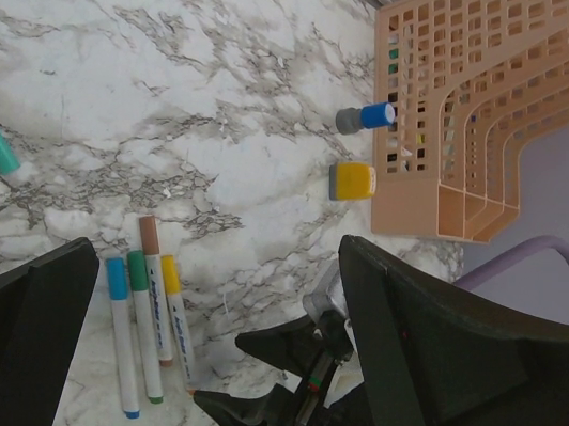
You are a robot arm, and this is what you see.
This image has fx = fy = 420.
In the left-right direction, how far is the white pen located at (116, 265) from the fingers? Reply in plain English. That's 8 centimetres to the left.
How far must the jaws travel forward to reach the level of the white pen located at (116, 265)? Reply in plain English. About 8 centimetres along the axis.
